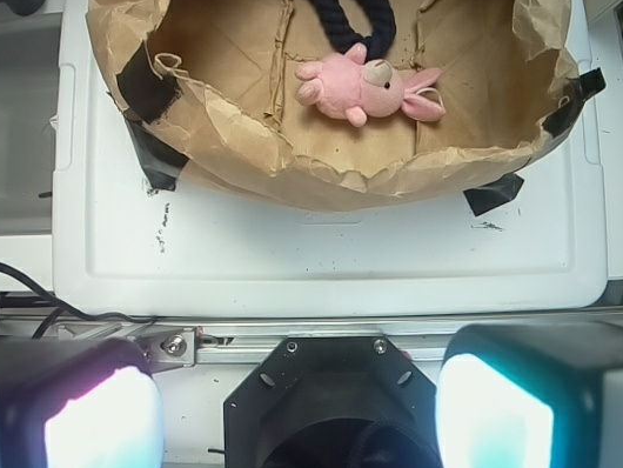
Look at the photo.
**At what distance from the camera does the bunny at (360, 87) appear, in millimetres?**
260

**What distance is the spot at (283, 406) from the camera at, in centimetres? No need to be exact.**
24

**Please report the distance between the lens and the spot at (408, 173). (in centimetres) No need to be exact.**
16

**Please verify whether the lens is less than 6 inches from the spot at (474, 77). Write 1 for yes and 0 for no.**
0

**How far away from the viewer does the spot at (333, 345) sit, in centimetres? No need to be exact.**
27

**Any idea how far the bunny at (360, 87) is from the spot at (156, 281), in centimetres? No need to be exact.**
20

